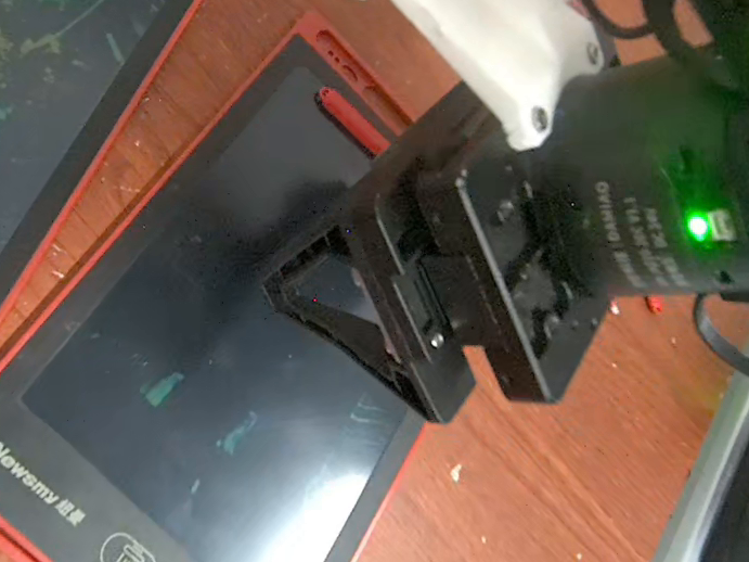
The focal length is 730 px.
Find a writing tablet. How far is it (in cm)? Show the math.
Position in the image: (178, 444)
Edges: (116, 234), (395, 477)
Size in pixels = √((395 - 116)² + (477 - 234)²) = 370 px
Real size ≈ 13.9 cm
Depth = focal length × real size / size in pixels = 730 × 13.9 / 370 = 27.4 cm
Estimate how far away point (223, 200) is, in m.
0.283
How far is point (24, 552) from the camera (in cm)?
22.8
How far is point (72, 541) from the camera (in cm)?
23.4
